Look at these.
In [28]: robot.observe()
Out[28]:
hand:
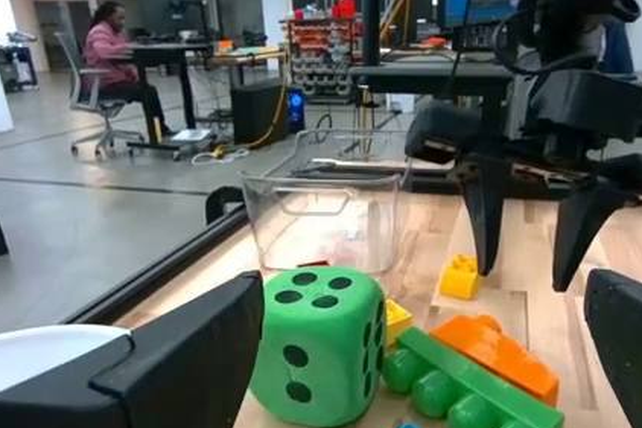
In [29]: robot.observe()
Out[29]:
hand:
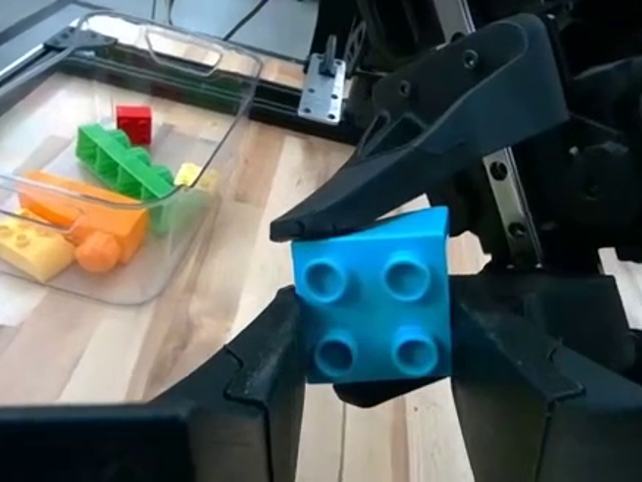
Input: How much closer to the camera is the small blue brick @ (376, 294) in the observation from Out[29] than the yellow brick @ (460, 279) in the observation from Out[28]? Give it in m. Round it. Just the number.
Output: 0.4
